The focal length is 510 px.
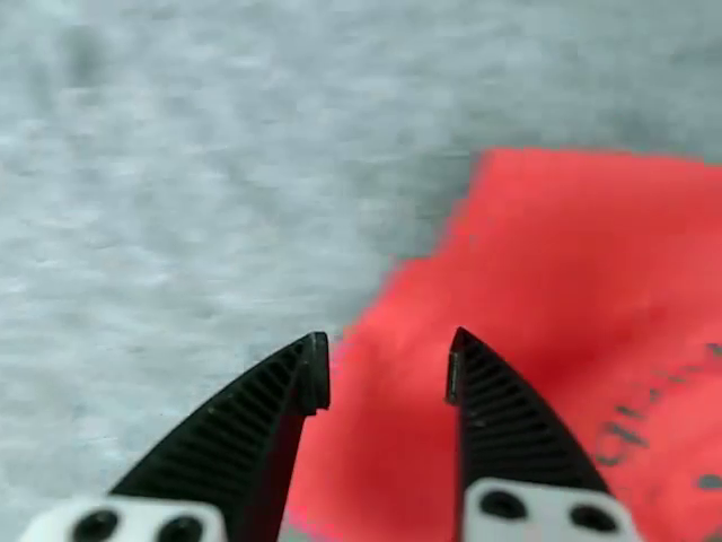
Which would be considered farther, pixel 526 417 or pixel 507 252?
pixel 507 252

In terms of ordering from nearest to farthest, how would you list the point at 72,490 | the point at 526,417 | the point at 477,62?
1. the point at 526,417
2. the point at 477,62
3. the point at 72,490

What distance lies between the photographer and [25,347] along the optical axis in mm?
176

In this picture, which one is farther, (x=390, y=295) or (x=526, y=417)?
(x=390, y=295)

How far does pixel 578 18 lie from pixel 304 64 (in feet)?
0.237

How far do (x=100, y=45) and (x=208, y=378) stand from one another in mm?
109

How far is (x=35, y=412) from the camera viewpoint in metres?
0.188

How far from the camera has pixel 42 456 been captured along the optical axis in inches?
7.72

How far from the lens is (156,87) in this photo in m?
0.140

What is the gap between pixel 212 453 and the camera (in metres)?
0.089

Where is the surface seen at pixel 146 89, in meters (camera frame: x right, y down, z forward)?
(-0.055, -0.048, 0.141)

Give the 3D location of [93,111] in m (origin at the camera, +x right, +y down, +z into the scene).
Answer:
(-0.071, -0.043, 0.144)

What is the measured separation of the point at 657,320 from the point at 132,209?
0.156m

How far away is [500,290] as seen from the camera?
5.87 inches

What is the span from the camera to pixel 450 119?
144mm

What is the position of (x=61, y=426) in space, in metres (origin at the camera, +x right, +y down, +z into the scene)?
(-0.106, 0.059, 0.190)

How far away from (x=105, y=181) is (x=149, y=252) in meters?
0.025

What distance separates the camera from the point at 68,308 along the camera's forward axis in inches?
6.73

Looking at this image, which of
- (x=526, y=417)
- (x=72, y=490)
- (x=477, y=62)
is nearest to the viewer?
(x=526, y=417)

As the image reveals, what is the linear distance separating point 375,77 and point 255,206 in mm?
51

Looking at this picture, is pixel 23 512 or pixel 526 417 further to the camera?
pixel 23 512

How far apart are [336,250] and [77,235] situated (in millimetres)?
81

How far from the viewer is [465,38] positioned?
13.5cm
